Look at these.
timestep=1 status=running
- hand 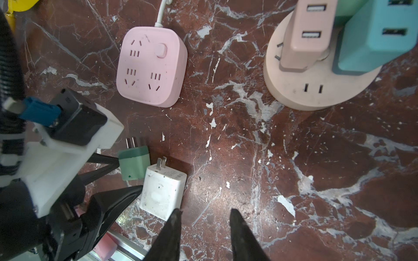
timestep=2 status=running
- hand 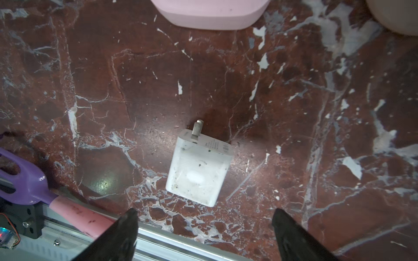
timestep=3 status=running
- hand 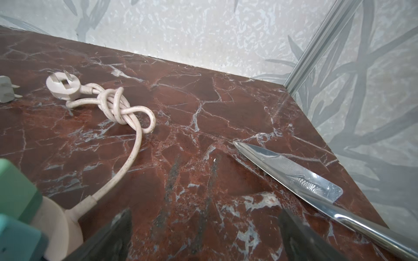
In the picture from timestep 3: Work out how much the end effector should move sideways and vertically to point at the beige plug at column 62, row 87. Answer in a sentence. The gripper is lined up with the beige plug at column 62, row 87 once it moves 19.4 centimeters left and 4.7 centimeters up.
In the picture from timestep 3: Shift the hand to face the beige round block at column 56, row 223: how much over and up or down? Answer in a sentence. The horizontal and vertical correction to target the beige round block at column 56, row 223 is 11.0 centimeters left and 2.1 centimeters down.
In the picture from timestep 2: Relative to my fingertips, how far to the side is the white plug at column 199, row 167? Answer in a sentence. The left/right displacement of the white plug at column 199, row 167 relative to the tool tip is 0.3 centimeters left.
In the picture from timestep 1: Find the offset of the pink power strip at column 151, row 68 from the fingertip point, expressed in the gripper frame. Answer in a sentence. Seen from the gripper's frame, the fingertips reach the pink power strip at column 151, row 68 by moving 6.9 centimeters left, 7.0 centimeters up and 15.7 centimeters forward.
